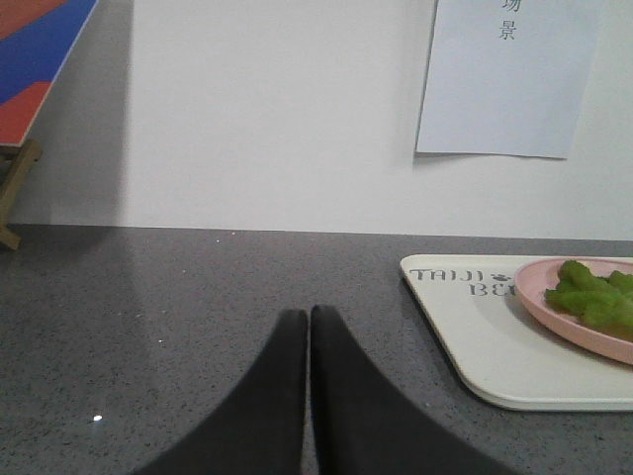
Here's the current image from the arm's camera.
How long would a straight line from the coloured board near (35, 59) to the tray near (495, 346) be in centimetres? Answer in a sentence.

I'd say 48.7 centimeters.

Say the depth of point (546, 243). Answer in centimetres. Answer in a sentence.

It's roughly 66.7 centimeters from the lens.

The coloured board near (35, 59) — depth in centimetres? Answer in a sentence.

I'd say 47.3 centimeters.

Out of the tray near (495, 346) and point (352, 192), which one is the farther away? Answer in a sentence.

I think point (352, 192).

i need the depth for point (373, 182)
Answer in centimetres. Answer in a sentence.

The depth is 67.3 centimeters.

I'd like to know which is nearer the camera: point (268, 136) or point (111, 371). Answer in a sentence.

Point (111, 371) is closer to the camera.

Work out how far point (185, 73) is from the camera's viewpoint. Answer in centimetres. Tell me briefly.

63.8 centimeters.

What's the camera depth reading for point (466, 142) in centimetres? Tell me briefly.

Around 64.7 centimeters.

